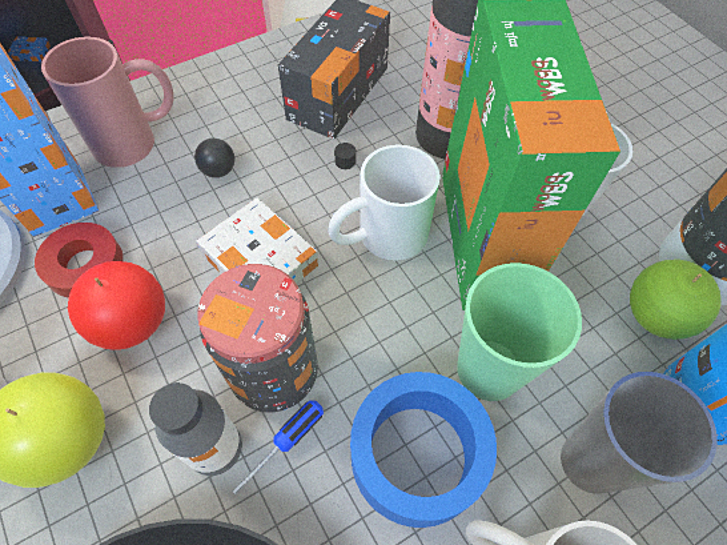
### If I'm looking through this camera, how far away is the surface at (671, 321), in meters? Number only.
0.45

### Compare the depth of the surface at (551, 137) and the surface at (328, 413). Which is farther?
surface at (328, 413)

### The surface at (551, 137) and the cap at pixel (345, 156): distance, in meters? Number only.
0.28

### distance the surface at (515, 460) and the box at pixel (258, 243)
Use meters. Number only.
0.29

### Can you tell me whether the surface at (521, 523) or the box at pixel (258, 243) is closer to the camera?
surface at (521, 523)

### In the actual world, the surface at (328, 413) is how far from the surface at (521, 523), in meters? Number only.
0.17

